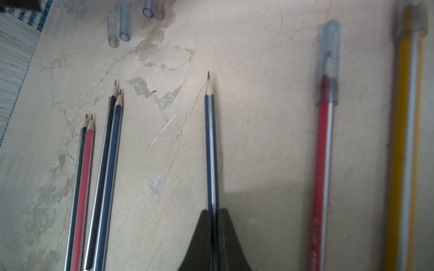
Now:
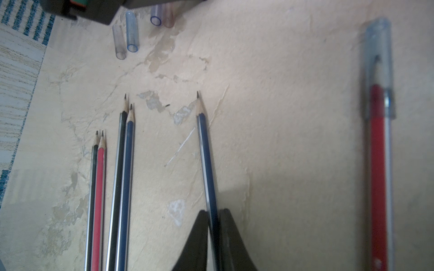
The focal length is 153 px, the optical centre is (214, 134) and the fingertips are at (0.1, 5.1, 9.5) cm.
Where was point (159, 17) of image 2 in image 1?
[151, 9]
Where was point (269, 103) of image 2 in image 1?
[242, 91]
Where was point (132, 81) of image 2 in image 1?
[123, 69]
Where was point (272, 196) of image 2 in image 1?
[239, 171]
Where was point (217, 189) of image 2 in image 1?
[193, 166]
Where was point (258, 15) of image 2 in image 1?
[238, 13]
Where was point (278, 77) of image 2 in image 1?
[251, 68]
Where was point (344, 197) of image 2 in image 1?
[297, 171]
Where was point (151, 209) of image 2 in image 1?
[133, 186]
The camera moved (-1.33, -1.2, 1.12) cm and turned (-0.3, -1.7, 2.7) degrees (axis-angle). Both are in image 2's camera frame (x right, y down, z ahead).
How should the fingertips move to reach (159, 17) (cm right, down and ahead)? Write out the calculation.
Same point in image 1: (151, 9)
Lens distortion: small
Corrected for the turn = (151, 9) rotated by (0.3, 1.7, -2.7) degrees = (150, 12)
Disparity in x = 150 - 159 = -9 px, too small to triangulate
Depth: about 14.8 cm
Right of the camera: about -5.3 cm
Down from the camera: about -10.6 cm
From the fingertips = (right, down, depth) - fingertips = (-5.3, -10.6, 14.8) - (0.1, 5.1, 9.5) = (-5.4, -15.7, 5.3) cm
Would the fingertips close on that exact spot? no
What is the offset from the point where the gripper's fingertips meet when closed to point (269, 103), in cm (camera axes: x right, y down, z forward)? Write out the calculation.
Same point in image 1: (242, 91)
Lens distortion: small
Corrected for the turn = (242, 91) rotated by (0.3, 1.7, -2.7) degrees = (245, 88)
Disparity in x = 245 - 269 = -24 px
Pixels from centre = 245 - 214 = 31 px
Depth = (focal length * move right - pixels from centre * move ahead) / disparity = (153 * (-1.33) - 31 * 1.12) / (-24) = (-203.49 - 34.72) / (-24) = -238.21 / (-24) = 9.9 cm
Right of the camera: about 3.6 cm
Down from the camera: about -1.8 cm
From the fingertips = (right, down, depth) - fingertips = (3.6, -1.8, 9.9) - (0.1, 5.1, 9.5) = (3.5, -6.9, 0.4) cm
Would the fingertips close on that exact spot? no
